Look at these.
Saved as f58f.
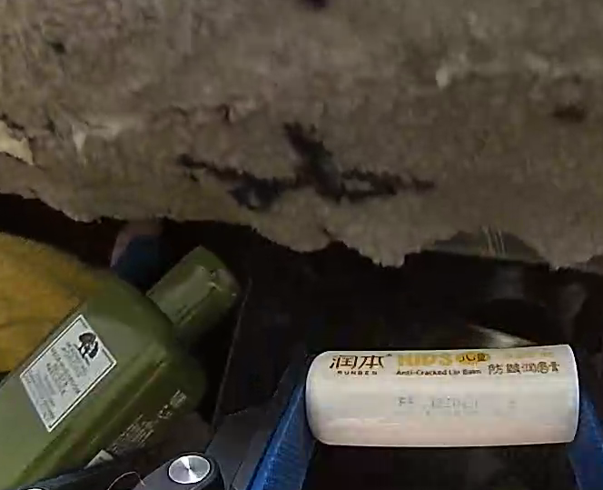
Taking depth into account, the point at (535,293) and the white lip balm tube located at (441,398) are 182 mm apart.
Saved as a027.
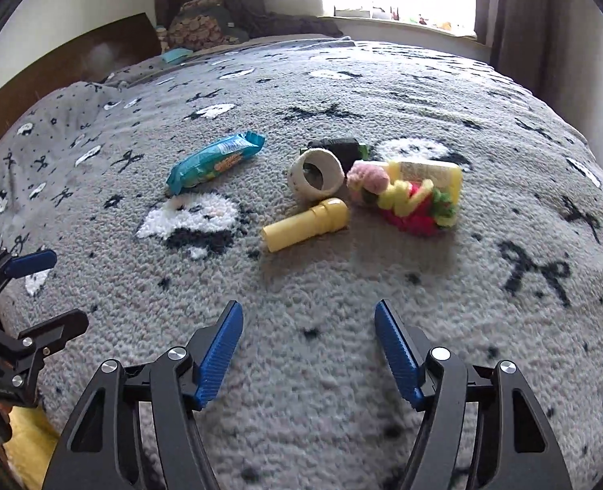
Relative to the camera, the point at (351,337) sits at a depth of 116 mm.
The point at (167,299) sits 141 mm from the camera.
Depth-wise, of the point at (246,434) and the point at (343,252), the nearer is the point at (246,434).
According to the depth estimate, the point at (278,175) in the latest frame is 203 mm from the camera.
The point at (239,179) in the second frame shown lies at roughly 206 mm from the camera.
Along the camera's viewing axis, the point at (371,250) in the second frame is 149 mm out.
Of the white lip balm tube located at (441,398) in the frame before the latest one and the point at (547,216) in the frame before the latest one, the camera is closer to the white lip balm tube located at (441,398) in the frame before the latest one.
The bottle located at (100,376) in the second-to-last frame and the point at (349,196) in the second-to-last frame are 101 mm apart.
